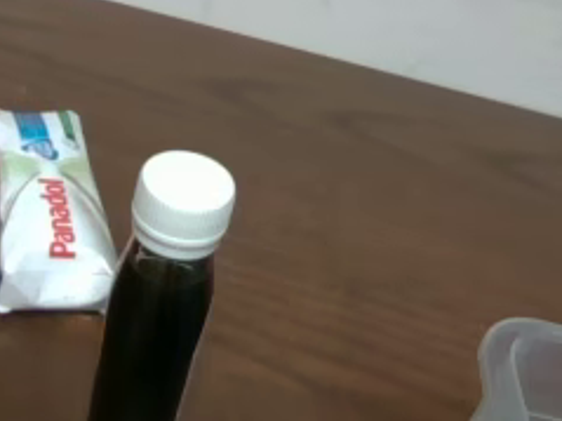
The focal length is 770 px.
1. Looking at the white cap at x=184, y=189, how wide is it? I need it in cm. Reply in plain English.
A gripper closing on the white cap at x=184, y=189 needs an opening of about 2.9 centimetres.
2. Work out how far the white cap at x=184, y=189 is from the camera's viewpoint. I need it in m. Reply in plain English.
The distance from the camera to the white cap at x=184, y=189 is 0.222 metres.
